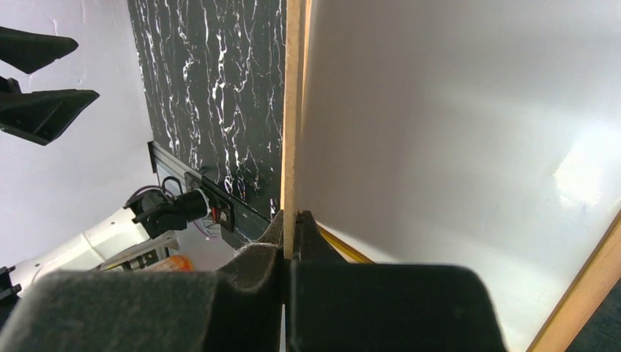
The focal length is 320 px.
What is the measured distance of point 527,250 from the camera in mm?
245

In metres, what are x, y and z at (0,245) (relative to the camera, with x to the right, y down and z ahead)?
(-0.701, 0.149, 0.710)

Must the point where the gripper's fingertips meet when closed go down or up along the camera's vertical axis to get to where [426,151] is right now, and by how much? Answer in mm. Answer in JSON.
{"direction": "up", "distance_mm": 43}

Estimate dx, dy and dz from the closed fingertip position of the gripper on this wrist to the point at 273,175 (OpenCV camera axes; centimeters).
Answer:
(-4.9, -2.3, 33.5)

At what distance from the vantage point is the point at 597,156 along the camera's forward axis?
0.20 meters

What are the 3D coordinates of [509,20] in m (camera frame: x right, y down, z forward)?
(0.135, -0.108, 0.213)

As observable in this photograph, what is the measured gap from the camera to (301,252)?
91 mm

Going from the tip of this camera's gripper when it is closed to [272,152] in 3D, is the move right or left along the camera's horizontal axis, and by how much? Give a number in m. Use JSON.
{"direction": "left", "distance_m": 0.050}

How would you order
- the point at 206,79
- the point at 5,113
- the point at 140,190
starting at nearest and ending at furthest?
1. the point at 5,113
2. the point at 206,79
3. the point at 140,190

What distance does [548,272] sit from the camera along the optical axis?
23.9cm

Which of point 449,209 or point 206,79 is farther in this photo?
point 206,79

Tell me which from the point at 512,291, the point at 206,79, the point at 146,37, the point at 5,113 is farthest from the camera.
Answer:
the point at 146,37

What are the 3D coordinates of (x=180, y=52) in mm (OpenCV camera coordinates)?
(-243, -236, 588)

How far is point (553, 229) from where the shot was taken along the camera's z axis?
0.23 meters

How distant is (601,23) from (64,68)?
2.842 feet

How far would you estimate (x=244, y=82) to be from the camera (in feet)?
1.54

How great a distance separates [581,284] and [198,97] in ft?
1.93

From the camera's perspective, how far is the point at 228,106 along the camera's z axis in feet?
1.71

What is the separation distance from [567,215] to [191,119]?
0.61 metres

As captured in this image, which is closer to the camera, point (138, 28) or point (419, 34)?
point (419, 34)

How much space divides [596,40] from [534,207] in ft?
0.38

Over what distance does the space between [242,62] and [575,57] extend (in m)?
0.38

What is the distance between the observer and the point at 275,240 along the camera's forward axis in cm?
10.2

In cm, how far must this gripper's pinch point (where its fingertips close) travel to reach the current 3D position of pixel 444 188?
18.3

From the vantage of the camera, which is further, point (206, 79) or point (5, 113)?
point (206, 79)

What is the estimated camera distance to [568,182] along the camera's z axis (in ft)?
0.71

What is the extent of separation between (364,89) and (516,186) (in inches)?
6.13
